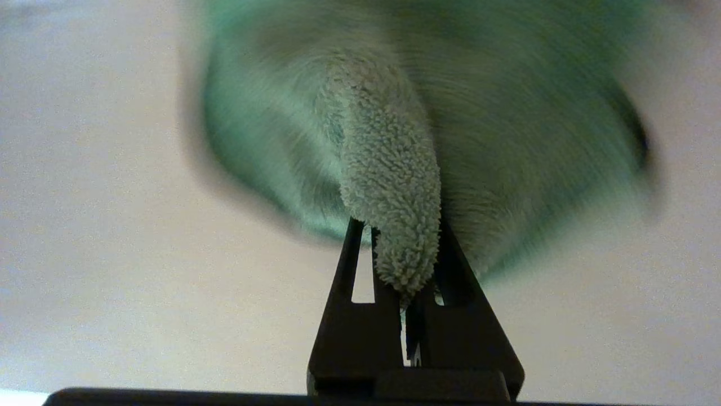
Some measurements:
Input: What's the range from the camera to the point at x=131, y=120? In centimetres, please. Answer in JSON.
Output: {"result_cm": 19.5}
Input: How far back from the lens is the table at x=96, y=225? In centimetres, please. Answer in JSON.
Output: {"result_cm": 21.8}
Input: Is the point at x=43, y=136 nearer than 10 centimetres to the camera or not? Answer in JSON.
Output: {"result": false}
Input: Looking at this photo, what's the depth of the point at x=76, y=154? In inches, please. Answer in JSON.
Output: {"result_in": 8.3}
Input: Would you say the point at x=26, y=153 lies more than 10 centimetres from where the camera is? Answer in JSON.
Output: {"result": true}
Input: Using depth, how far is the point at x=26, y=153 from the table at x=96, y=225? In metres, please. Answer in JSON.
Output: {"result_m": 0.067}
